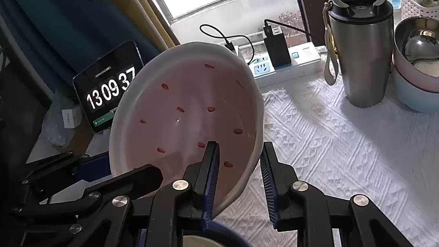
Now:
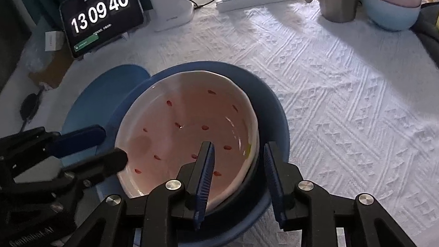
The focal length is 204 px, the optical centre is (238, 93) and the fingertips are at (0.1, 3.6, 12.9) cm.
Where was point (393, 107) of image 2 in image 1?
[408, 226]
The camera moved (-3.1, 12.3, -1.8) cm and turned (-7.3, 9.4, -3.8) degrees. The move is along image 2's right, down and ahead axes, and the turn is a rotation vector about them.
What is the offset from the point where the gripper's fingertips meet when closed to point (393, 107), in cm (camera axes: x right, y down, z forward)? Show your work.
Match in image 1: (408, 226)
Lens distortion: too large to triangulate
Depth by eye ≈ 19.2 cm
Right of the camera ≈ 18.6 cm
Down from the camera ≈ 1.7 cm
From the fingertips = (right, down, depth) − fingertips = (18.6, 1.7, 19.2) − (0.1, 3.6, 12.9) = (18.5, -1.9, 6.3) cm
Would the fingertips close on that exact spot? no
